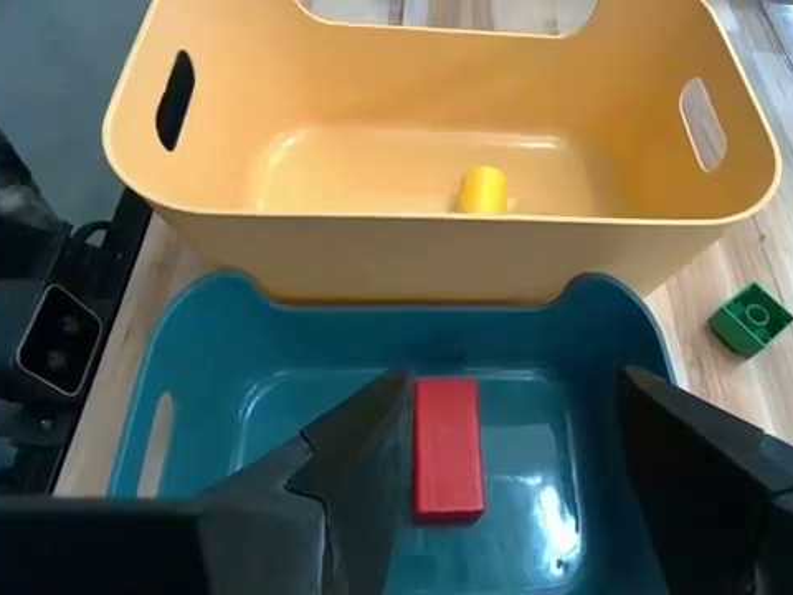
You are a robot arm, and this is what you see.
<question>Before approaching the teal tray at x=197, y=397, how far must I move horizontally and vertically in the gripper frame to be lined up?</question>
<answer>left by 123 mm; down by 62 mm</answer>
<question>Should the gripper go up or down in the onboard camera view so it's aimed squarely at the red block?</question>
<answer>down</answer>
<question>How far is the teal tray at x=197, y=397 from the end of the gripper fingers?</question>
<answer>170 mm</answer>
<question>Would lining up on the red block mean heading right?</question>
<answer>no</answer>
